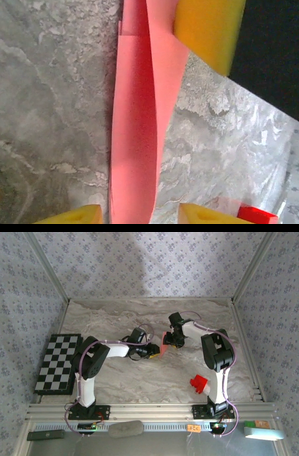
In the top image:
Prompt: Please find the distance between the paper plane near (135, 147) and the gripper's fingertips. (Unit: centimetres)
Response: Around 2.9 centimetres to the paper plane near (135, 147).

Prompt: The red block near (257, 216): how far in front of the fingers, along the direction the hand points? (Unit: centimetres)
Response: The red block near (257, 216): 14.0 centimetres.

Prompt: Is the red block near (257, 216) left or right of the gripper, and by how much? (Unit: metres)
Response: About 0.130 metres right.

